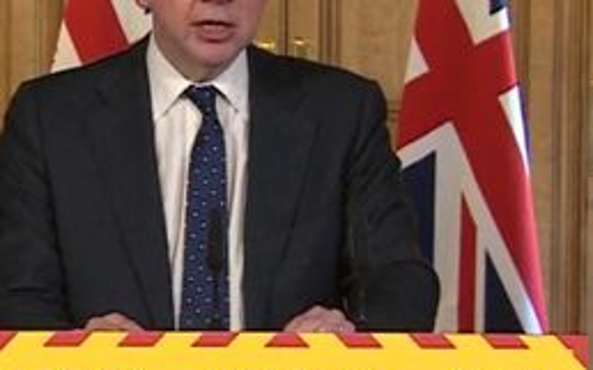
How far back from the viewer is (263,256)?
2070 millimetres

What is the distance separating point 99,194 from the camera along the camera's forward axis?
6.86ft

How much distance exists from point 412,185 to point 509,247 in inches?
12.6

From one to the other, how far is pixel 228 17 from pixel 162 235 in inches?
10.0

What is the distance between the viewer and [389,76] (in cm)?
641

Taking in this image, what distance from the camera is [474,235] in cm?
483

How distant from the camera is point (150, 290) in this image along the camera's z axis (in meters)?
2.04

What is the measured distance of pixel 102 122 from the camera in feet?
7.00

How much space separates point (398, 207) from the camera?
219cm

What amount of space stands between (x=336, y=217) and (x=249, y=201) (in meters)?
0.11

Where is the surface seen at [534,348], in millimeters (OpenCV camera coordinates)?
(183, 126, 1423)

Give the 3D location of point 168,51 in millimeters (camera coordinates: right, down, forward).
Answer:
(-148, -155, 2148)

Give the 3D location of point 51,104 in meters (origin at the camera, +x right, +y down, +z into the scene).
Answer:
(-0.29, -0.09, 2.16)

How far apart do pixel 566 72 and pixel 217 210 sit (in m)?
4.74

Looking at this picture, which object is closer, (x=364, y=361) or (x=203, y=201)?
(x=364, y=361)

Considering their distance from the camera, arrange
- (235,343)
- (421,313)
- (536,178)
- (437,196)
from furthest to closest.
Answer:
1. (536,178)
2. (437,196)
3. (421,313)
4. (235,343)

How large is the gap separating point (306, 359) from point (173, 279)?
0.66 m

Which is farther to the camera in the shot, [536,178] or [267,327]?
[536,178]

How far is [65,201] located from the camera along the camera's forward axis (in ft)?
6.89

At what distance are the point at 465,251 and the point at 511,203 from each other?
0.62ft

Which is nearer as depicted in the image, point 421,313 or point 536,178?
point 421,313

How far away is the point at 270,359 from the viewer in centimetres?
141

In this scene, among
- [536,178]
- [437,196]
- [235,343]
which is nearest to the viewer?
[235,343]
